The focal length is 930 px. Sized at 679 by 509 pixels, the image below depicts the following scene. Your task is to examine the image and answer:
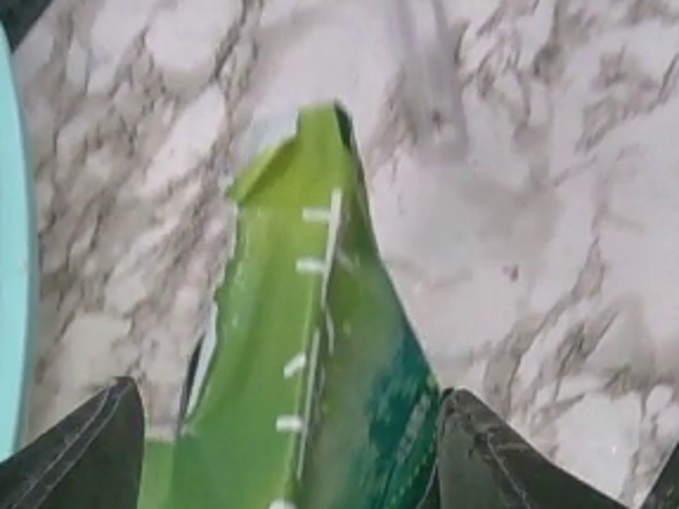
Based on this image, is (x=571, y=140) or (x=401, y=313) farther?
(x=571, y=140)

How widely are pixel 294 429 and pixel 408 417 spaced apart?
3.00 inches

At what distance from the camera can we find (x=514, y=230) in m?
0.477

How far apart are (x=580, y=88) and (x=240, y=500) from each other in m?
0.352

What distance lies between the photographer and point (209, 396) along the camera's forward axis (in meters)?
0.260

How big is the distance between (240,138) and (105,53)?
0.314ft

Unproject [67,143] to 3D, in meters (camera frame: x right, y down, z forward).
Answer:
(-0.146, -0.060, 0.499)

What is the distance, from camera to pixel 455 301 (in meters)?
0.461

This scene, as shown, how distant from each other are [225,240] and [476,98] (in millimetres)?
157

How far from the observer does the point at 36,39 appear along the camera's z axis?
0.526m

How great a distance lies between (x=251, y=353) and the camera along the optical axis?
0.258m

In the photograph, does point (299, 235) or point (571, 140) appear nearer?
point (299, 235)

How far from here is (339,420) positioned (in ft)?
0.943

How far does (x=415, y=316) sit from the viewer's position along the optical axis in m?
0.459

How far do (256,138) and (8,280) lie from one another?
175 millimetres

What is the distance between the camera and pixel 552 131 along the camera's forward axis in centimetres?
50.1

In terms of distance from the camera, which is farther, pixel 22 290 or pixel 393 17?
pixel 393 17

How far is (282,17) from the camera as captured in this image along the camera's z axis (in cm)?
53.1

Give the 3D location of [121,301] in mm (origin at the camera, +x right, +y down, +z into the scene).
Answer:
(-109, 24, 462)

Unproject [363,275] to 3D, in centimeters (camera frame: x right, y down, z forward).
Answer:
(0.8, 0.7, 30.6)

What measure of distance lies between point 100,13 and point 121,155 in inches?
3.74

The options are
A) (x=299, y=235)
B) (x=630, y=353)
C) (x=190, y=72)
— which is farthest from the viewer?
(x=190, y=72)

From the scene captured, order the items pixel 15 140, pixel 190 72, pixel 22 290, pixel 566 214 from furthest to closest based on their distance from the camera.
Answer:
1. pixel 190 72
2. pixel 566 214
3. pixel 15 140
4. pixel 22 290
